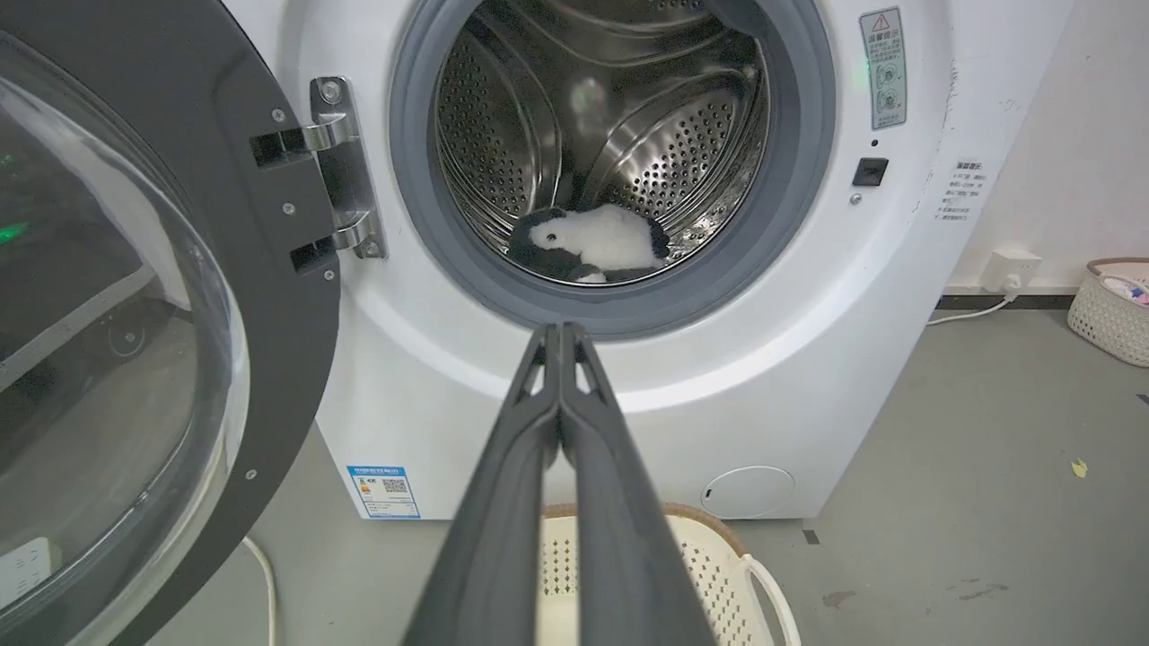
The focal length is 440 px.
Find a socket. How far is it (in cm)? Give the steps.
Location: (1011, 261)
Endpoints: (999, 291), (1020, 249)
Size in pixels = sqrt((1020 - 999)^2 + (291 - 249)^2) = 47 px
Real size ≈ 10.3 cm
Depth = focal length * real size / size in pixels = 440 * 10.3 / 47 = 96.4 cm
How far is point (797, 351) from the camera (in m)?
0.419
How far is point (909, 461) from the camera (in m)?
0.690
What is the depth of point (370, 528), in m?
0.601
